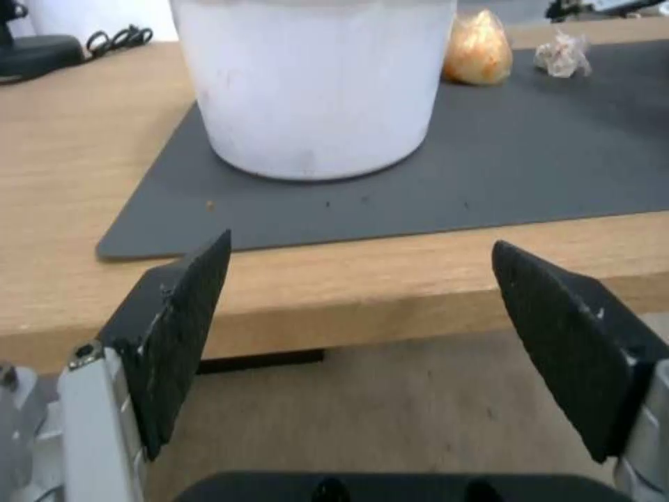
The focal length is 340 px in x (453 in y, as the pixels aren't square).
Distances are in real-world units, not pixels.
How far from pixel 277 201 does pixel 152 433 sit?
0.516 feet

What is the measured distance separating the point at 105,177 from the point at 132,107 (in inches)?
6.11

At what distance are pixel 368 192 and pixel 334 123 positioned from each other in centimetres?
4.2

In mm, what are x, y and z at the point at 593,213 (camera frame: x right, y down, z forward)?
(161, -18, 208)

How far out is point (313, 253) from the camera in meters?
0.19

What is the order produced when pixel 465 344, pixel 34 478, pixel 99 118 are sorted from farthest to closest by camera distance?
pixel 465 344
pixel 99 118
pixel 34 478

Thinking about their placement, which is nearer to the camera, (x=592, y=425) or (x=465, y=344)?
(x=592, y=425)

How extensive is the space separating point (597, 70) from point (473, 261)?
40.3 centimetres

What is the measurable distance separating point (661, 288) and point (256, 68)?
0.24 metres

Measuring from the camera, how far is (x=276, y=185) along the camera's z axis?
0.790 ft

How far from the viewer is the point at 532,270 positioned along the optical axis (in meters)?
0.10

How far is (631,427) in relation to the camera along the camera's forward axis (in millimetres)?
76

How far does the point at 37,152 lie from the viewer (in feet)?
0.99

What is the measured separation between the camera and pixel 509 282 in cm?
11.2

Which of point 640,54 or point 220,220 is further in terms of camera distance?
point 640,54

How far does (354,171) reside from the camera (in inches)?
9.38

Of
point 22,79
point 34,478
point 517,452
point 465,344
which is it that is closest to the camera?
point 34,478

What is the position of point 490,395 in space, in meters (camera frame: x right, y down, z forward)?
(0.479, 0.329, 1.028)

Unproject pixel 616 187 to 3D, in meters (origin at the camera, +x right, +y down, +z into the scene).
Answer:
(0.191, -0.033, 0.227)

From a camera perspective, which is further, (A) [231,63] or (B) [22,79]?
(B) [22,79]

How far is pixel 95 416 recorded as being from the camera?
0.06 metres

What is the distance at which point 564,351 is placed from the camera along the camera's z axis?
9.0cm

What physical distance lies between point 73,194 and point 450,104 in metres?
0.34
